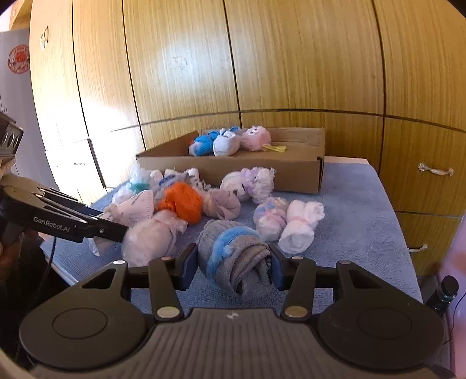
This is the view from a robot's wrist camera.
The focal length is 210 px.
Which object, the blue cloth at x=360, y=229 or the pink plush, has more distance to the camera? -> The pink plush is further away.
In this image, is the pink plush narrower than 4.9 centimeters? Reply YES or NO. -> NO
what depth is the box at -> Maybe 25.3 centimeters.
